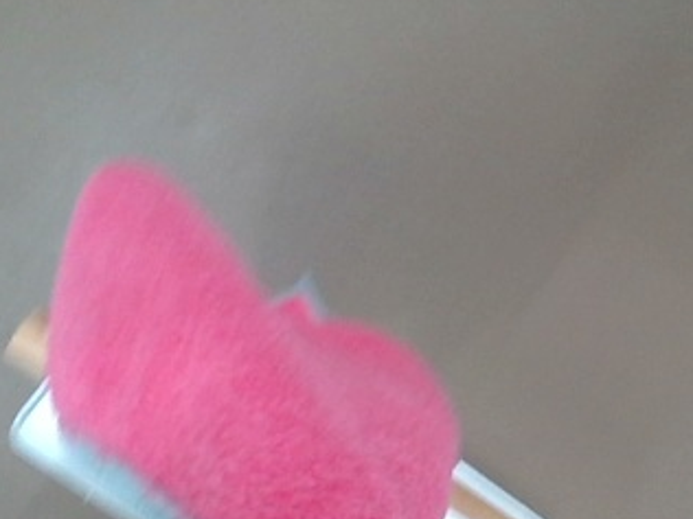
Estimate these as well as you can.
Q: Tell which is farther away: the spot at pixel x=360, y=344 or the spot at pixel x=36, y=430. Answer in a sentence.
A: It would be the spot at pixel x=36, y=430.
Q: Distance, the spot at pixel x=531, y=75 to the spot at pixel x=360, y=344? A rough figure will do. Tell me briefly.
A: About 0.30 meters apart.
Q: Give me the direct distance from the spot at pixel x=288, y=114 to the spot at pixel x=468, y=382. A rough figure will do. Answer in a sentence.
A: The distance is about 0.16 meters.
Q: Give me the depth of the spot at pixel x=575, y=458. A rough figure will do. Tell me briefly.
A: Approximately 0.43 meters.
Q: What depth does the camera see the spot at pixel x=468, y=382 at? A rough figure will do. Answer in a sentence.
A: I'd say 0.43 meters.
Q: is the camera less than 0.96 meters away from the spot at pixel x=531, y=75
(yes/no)
A: yes
Q: Has the spot at pixel x=288, y=114 got more than 0.8 meters of space between it and the camera? (yes/no)
A: no
Q: The spot at pixel x=575, y=458 to the spot at pixel x=36, y=430, how far? A rough figure will do. Answer in a sentence.
A: It comes to 0.26 meters.
